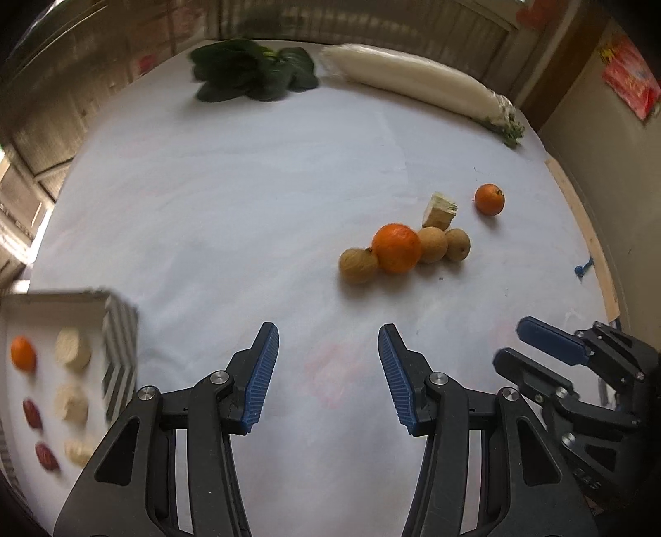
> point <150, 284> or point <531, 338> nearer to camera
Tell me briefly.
The closer one is point <531, 338>.
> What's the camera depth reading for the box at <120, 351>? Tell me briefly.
10.8 cm.
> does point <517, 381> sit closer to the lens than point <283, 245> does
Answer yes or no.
Yes.
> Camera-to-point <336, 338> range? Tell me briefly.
15.4 cm.
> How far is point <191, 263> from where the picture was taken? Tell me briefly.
The camera is 15.9 cm from point <191, 263>.
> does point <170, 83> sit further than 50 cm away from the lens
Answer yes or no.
No.
